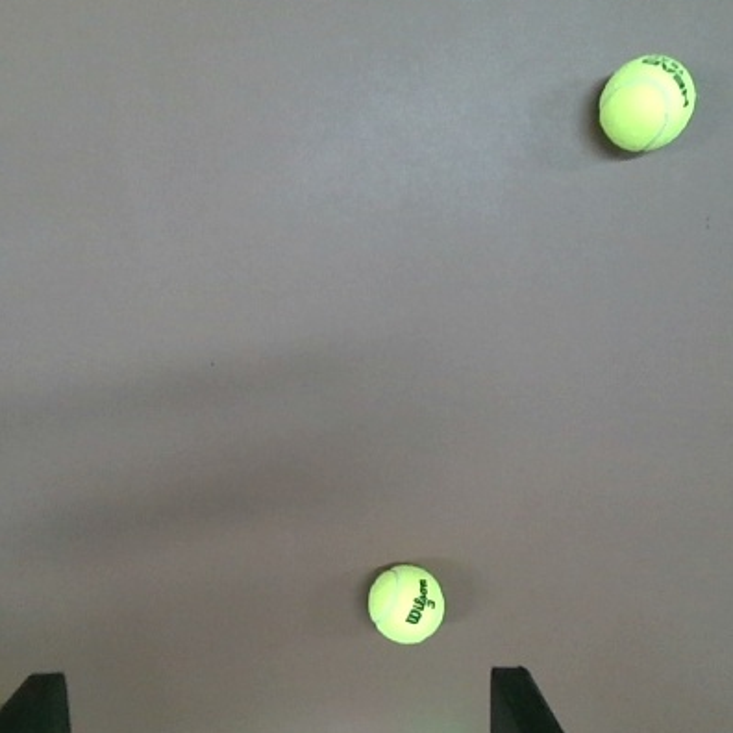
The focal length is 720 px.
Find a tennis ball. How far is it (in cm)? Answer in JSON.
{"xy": [646, 100], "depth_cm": 51.4}
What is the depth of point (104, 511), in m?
0.667
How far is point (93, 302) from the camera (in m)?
0.617
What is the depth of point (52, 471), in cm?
65.8
